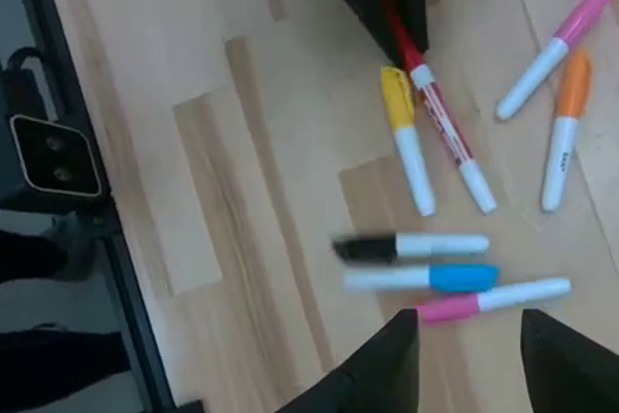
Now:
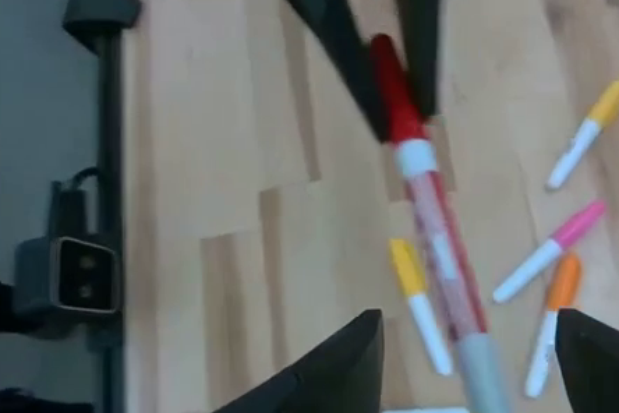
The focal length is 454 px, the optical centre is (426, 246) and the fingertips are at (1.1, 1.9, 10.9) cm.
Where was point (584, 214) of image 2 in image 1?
[589, 1]
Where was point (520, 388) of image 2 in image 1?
[539, 199]
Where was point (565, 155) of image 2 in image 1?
out of view
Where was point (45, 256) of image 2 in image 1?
[5, 137]
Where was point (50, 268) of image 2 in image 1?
[14, 150]
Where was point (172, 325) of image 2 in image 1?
[164, 202]
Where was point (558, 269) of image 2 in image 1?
[565, 72]
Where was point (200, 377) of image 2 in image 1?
[206, 247]
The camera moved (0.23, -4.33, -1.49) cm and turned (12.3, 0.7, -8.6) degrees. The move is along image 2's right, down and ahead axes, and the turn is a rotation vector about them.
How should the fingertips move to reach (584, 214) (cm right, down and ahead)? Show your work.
Match in image 1: (589, 1)
Lens distortion: small
Without the rotation = (589, 1) rotated by (-12.3, -0.7, 8.6) degrees = (595, 139)
Disparity in y = 139 - 214 = -75 px
Pixels from centre = 139 - 246 = -107 px
Depth = (focal length * move down - pixels from centre * move ahead) / disparity = (454 * (-4.33) - (-107) * (-1.49)) / (-75) = (-1965.82 - 159.43) / (-75) = -2125.25 / (-75) = 28.3 cm
Right of the camera ~ 10.0 cm
Down from the camera ~ -2.1 cm
From the fingertips = (right, down, depth) - fingertips = (10.0, -2.1, 28.3) - (1.1, 1.9, 10.9) = (8.9, -4.0, 17.4) cm
Between the fingers? no
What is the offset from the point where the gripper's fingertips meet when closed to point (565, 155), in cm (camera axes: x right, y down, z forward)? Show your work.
Match in image 1: out of view, so can't triangulate
Estimated depth ~ 29.2 cm
Right of the camera = (x - centre x) * depth / focal length = (565 - 426) * 29.2 / 454 = 8.9 cm
Down from the camera = (y - centre y) * depth / focal length = (155 - 246) * 29.2 / 454 = -5.9 cm
From the fingertips = (right, down, depth) - fingertips = (8.9, -5.9, 29.2) - (1.1, 1.9, 10.9) = (7.8, -7.8, 18.3) cm
Between the fingers? no
